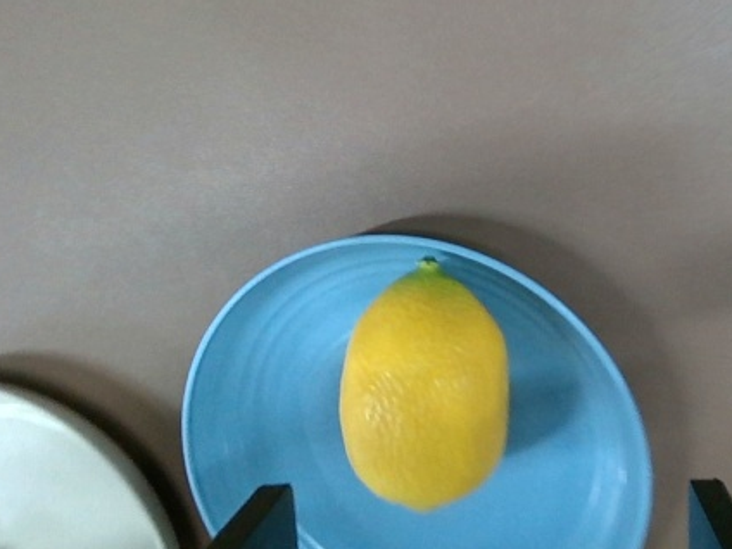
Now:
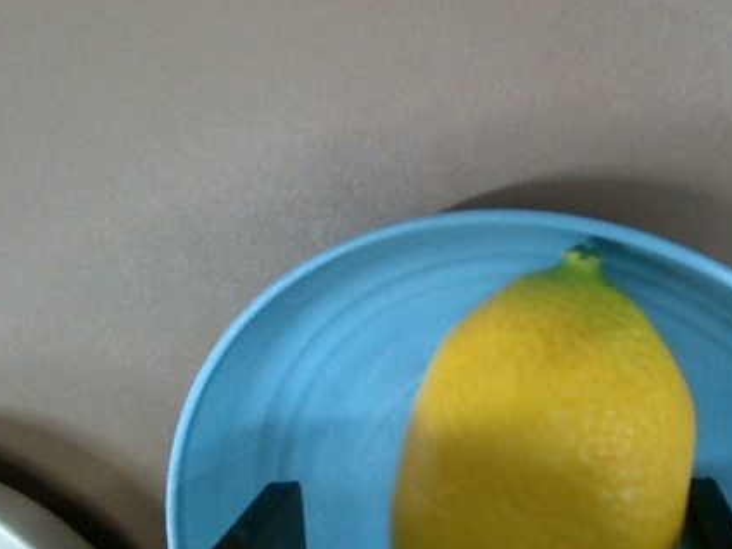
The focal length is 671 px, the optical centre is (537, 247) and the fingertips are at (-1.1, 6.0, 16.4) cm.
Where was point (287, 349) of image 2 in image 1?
[260, 320]
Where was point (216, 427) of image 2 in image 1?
[213, 376]
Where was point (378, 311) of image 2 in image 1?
[323, 293]
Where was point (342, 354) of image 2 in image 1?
[298, 322]
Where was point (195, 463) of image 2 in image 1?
[200, 403]
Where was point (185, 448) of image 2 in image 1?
[192, 394]
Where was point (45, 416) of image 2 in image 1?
[84, 356]
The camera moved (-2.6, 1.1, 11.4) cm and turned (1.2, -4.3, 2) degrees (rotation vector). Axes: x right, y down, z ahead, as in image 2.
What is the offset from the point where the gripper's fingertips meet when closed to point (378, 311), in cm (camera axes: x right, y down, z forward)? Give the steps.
Match in image 1: (323, 293)
Lens distortion: small
With the camera's turn undone = (323, 293) rotated by (-1.2, 4.3, -2) degrees = (379, 312)
Disparity in x = 379 - 378 = 1 px, too small to triangulate
Depth by eye ≈ 17.9 cm
Right of the camera = (x - centre x) * depth / focal length = (378 - 537) * 17.9 / 671 = -4.2 cm
Down from the camera = (y - centre y) * depth / focal length = (311 - 247) * 17.9 / 671 = 1.7 cm
From the fingertips = (right, down, depth) - fingertips = (-4.2, 1.7, 17.9) - (-1.1, 6.0, 16.4) = (-3.1, -4.3, 1.5) cm
Is that point where the fingertips would close? no
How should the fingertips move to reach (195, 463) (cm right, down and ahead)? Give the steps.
Match in image 1: (200, 403)
Lens distortion: small
With the camera's turn undone = (200, 403) rotated by (-1.2, 4.3, -2) degrees = (265, 423)
Disparity in x = 265 - 195 = 70 px
Pixels from centre = 265 - 537 = -272 px
Depth = (focal length * move right - pixels from centre * move ahead) / disparity = (671 * (-2.6) - (-272) * 11.4) / 70 = (-1744.6 - (-3100.8)) / 70 = 1356.2 / 70 = 19.4 cm
Right of the camera = (x - centre x) * depth / focal length = (195 - 537) * 19.4 / 671 = -9.9 cm
Down from the camera = (y - centre y) * depth / focal length = (463 - 247) * 19.4 / 671 = 6.2 cm
From the fingertips = (right, down, depth) - fingertips = (-9.9, 6.2, 19.4) - (-1.1, 6.0, 16.4) = (-8.8, 0.2, 3.0) cm
Is that point where the fingertips would close? no
